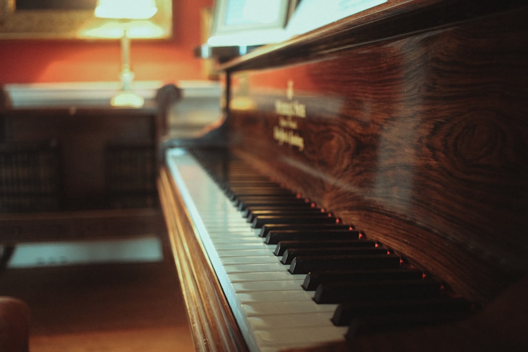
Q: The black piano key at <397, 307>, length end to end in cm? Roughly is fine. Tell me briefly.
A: I'd put the black piano key at <397, 307> at 9 cm.
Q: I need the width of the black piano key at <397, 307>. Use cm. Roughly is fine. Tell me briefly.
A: That'd be about 1 cm.
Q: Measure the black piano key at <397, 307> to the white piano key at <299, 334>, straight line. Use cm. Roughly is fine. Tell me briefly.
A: About 7 cm apart.
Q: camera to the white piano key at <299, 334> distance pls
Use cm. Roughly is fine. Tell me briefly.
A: Close to 51 cm.
